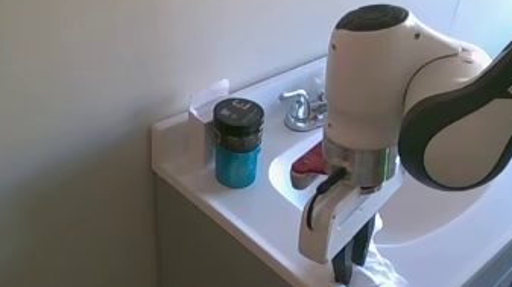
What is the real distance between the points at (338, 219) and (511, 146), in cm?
20.3
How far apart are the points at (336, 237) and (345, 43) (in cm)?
20.9
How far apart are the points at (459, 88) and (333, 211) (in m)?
0.186
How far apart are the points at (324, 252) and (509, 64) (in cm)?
27.4
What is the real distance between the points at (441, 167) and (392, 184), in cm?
22.8
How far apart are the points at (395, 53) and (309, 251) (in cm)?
22.9
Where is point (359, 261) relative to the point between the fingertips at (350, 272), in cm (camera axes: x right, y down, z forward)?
1.3, -1.3, 0.7
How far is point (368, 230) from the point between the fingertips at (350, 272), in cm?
6.9
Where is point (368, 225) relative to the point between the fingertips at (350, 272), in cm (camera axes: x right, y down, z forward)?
2.0, -6.3, -3.8
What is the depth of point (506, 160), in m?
0.525
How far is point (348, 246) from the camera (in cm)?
72.5
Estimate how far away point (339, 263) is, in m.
0.747
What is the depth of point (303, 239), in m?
0.658
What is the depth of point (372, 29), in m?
0.557
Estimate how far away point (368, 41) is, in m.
0.562
